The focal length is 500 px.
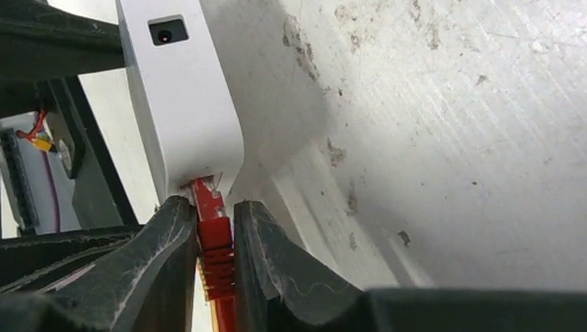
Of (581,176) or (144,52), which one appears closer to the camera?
(581,176)

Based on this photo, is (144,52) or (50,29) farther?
(50,29)

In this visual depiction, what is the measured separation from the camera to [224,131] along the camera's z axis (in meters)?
0.134

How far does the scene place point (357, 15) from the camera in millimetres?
138

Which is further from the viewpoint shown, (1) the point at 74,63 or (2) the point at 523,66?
(1) the point at 74,63

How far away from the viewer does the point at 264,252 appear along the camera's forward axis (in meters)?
0.099

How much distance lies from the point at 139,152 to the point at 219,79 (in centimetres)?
18.4

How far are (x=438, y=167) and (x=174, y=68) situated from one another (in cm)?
7.3

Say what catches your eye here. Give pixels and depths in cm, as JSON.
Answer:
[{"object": "red plug", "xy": [211, 223], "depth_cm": 13.6}, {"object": "switch", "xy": [183, 90], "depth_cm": 13.3}]

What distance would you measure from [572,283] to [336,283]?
58 mm

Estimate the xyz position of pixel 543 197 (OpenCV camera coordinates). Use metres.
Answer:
(0.052, 0.006, 0.113)

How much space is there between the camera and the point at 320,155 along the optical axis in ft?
0.548

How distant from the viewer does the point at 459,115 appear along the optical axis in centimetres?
12.3

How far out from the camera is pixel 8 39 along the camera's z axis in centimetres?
16.8

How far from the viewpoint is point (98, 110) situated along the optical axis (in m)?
0.350

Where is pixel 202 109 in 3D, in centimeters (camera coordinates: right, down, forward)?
(-2.5, -1.5, 13.3)

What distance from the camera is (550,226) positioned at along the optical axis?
114 millimetres

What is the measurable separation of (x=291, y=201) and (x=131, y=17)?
88 millimetres
